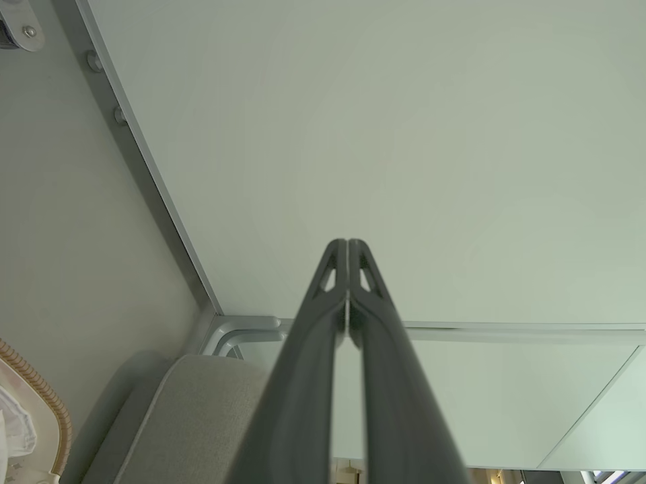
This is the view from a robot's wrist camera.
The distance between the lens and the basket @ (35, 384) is 34.7 centimetres.
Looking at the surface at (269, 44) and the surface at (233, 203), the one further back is the surface at (233, 203).
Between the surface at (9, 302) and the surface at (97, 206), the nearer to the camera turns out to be the surface at (9, 302).
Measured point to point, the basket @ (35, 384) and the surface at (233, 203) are 41.3 centimetres apart.
